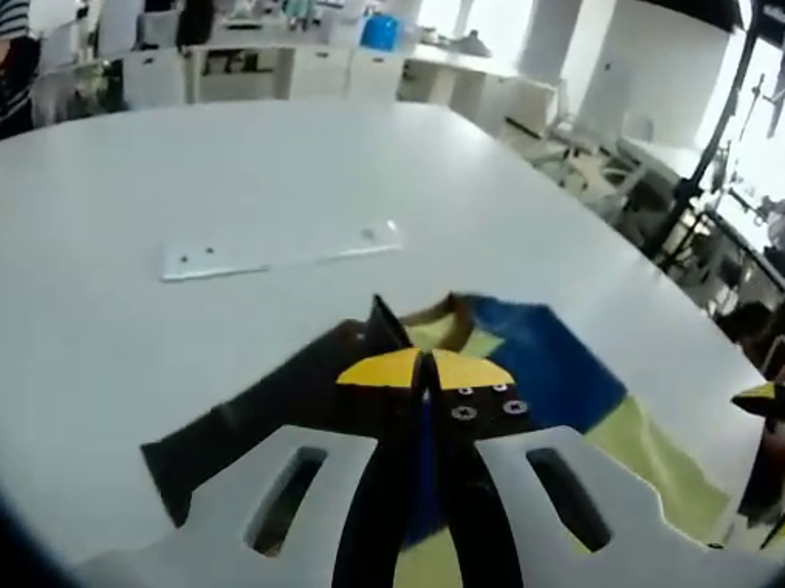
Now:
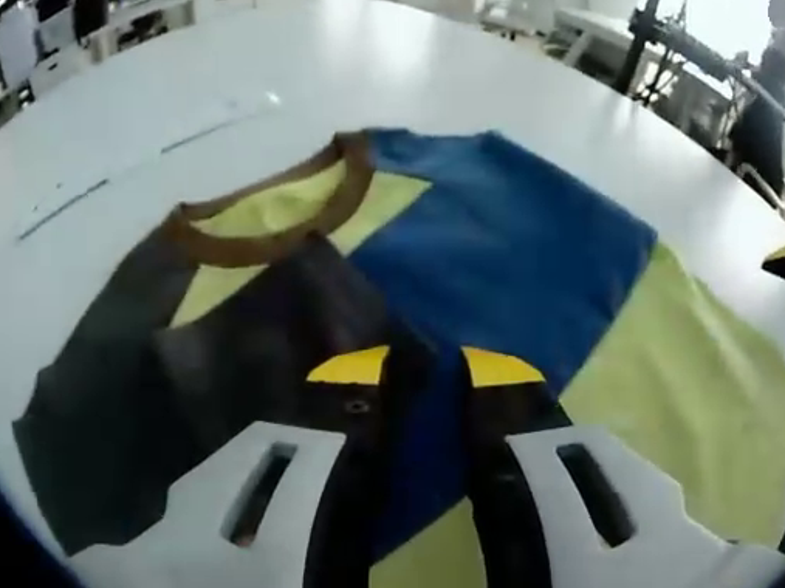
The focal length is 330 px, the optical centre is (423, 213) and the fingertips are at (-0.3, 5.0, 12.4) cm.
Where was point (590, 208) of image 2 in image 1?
[589, 368]
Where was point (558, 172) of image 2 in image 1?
[575, 341]
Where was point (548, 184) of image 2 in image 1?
[566, 346]
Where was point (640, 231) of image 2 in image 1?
[615, 387]
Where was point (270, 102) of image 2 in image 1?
[396, 243]
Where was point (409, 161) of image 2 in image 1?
[494, 323]
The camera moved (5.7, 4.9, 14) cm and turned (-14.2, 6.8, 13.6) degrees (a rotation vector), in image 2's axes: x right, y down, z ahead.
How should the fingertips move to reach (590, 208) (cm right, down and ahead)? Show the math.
Same point in image 1: (589, 368)
Lens distortion: too large to triangulate
Depth by eye ~ 18.5 cm
Right of the camera ~ 10.4 cm
Down from the camera ~ -0.3 cm
Offset = (right, down, depth) - fingertips = (10.4, -0.3, 18.5) - (-0.3, 5.0, 12.4) = (10.7, -5.3, 6.1) cm
Would the fingertips close on that exact spot? no
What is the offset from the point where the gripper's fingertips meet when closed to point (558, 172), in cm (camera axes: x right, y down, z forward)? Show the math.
Same point in image 1: (575, 341)
Lens distortion: too large to triangulate
Depth by eye ~ 20.7 cm
Right of the camera ~ 9.1 cm
Down from the camera ~ -2.8 cm
Offset = (right, down, depth) - fingertips = (9.1, -2.8, 20.7) - (-0.3, 5.0, 12.4) = (9.4, -7.8, 8.3) cm
Would the fingertips close on that exact spot? no
